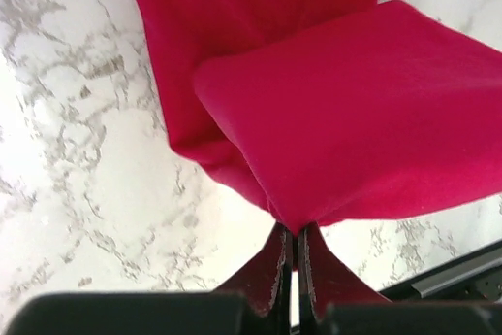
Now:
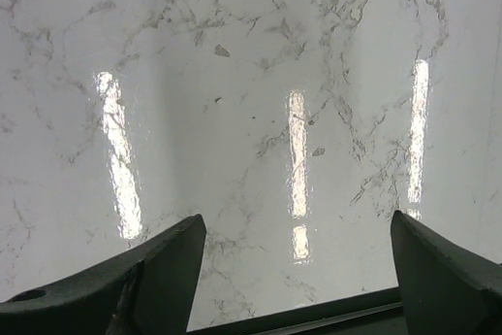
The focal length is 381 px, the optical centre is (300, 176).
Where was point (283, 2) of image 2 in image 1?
out of view
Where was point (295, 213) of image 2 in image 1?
out of view
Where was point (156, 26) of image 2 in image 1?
out of view
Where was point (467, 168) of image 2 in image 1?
hidden
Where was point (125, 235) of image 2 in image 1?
out of view
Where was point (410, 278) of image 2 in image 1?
on the gripper
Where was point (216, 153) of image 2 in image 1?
out of view
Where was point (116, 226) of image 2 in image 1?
out of view
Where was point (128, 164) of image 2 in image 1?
out of view
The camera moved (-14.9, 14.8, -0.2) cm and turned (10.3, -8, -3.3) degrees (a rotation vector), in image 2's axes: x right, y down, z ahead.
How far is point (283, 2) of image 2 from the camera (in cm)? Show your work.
In image 1: out of view, so can't triangulate
Depth ~ 26.5 cm
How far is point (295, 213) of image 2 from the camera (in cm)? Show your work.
In image 1: out of view, so can't triangulate
Depth ~ 30.9 cm
